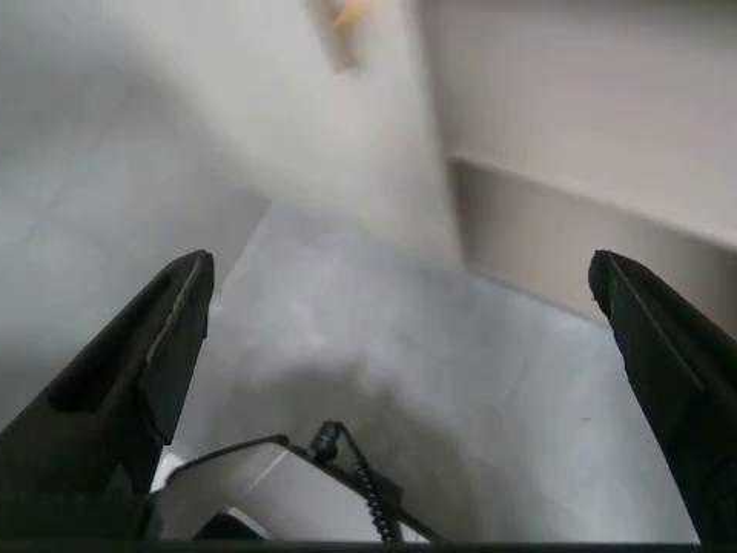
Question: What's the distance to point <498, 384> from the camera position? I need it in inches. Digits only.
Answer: 31.2

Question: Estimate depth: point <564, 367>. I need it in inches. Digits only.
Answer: 30.4

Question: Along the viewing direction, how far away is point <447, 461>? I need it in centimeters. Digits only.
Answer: 77.9

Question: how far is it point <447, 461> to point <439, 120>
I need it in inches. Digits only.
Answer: 22.8

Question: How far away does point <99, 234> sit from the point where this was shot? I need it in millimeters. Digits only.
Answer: 667

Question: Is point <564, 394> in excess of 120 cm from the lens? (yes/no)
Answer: no

